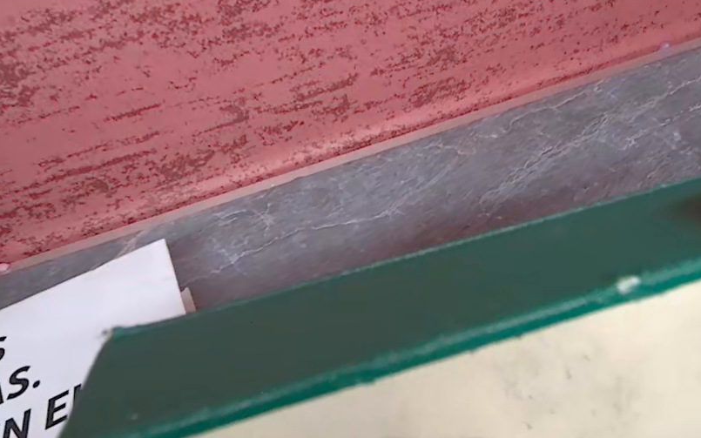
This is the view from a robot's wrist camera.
> Determine whether the spot at (x=667, y=171) or the spot at (x=420, y=66) is closer to the camera.
Options: the spot at (x=420, y=66) | the spot at (x=667, y=171)
the spot at (x=667, y=171)
> Give the depth of the spot at (x=256, y=69) relative to the camera.
Options: 41 cm | 68 cm | 25 cm
41 cm
> Estimate the camera's range to the spot at (x=471, y=128).
Options: 139 cm | 44 cm | 95 cm | 65 cm
44 cm
